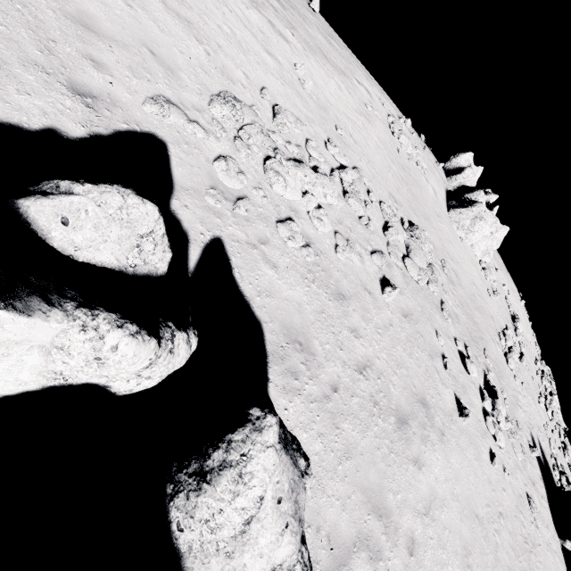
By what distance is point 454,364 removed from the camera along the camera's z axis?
13.1 m

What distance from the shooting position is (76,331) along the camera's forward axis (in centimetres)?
227

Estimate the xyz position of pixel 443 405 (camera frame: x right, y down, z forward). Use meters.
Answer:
(6.07, 4.60, 10.94)

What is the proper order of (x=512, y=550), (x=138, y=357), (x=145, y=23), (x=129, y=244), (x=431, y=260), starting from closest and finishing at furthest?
(x=138, y=357), (x=129, y=244), (x=145, y=23), (x=512, y=550), (x=431, y=260)

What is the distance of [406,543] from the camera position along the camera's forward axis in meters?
6.84

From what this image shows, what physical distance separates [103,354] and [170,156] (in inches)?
219

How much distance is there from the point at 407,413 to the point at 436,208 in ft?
55.7

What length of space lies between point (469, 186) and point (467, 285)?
1292 centimetres

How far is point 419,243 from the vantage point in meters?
14.5

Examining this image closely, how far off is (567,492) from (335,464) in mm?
19561

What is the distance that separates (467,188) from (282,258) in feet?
87.0

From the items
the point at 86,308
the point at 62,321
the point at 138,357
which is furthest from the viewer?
the point at 138,357

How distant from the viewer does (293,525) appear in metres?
3.03

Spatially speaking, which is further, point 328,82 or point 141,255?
point 328,82

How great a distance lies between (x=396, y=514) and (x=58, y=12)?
45.3ft

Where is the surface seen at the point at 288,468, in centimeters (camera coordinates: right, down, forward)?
(4, 207, 322)

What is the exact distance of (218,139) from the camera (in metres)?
7.97

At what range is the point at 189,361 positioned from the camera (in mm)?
4582

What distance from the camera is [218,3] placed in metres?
11.4

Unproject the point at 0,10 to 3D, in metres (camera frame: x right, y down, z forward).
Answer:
(-5.27, -5.08, 5.27)

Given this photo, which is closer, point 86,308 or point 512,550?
point 86,308

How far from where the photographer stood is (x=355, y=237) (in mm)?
11109

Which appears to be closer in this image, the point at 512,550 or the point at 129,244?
the point at 129,244
